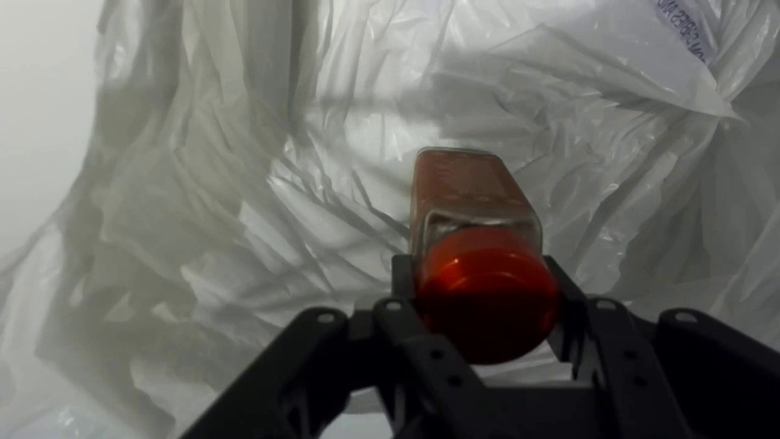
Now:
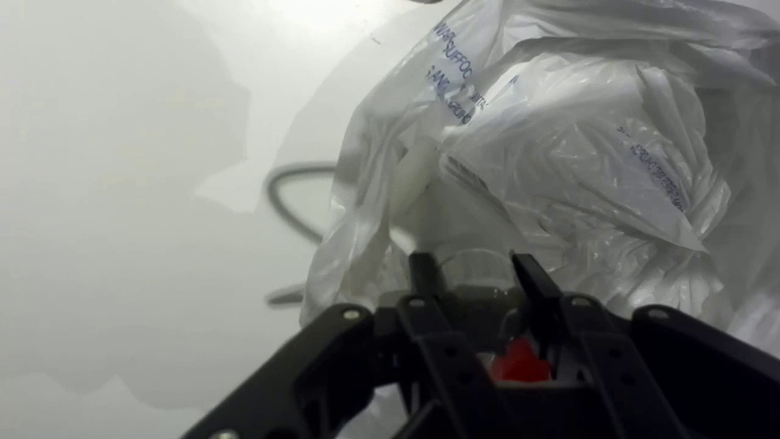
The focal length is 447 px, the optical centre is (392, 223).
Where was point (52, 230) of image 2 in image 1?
out of view
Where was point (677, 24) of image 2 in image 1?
out of view
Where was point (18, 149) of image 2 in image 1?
out of view
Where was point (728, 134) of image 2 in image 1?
out of view
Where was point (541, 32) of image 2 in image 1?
out of view
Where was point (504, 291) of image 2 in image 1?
moved
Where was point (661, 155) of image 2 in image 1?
out of view
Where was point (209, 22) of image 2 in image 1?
out of view
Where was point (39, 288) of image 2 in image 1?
out of view
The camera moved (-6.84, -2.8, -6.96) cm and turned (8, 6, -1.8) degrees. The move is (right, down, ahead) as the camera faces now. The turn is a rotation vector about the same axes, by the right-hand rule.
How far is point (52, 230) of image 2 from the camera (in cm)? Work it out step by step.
In image 1: out of view, so can't triangulate
Depth by eye ≈ 29.6 cm
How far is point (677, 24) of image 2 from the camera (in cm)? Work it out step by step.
In image 1: out of view, so can't triangulate
Depth by eye ≈ 22.3 cm
